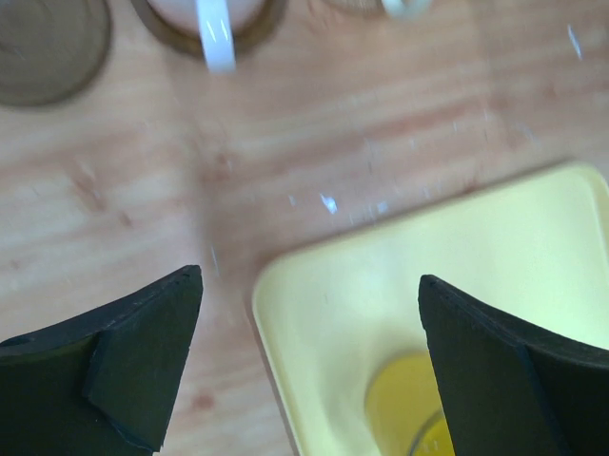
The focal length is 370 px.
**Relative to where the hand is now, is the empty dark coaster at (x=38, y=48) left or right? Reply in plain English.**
Relative to the end effector, the empty dark coaster at (x=38, y=48) falls on the left.

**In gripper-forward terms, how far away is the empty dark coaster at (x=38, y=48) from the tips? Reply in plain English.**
The fingertips would come level with the empty dark coaster at (x=38, y=48) after a forward move of 155 millimetres.

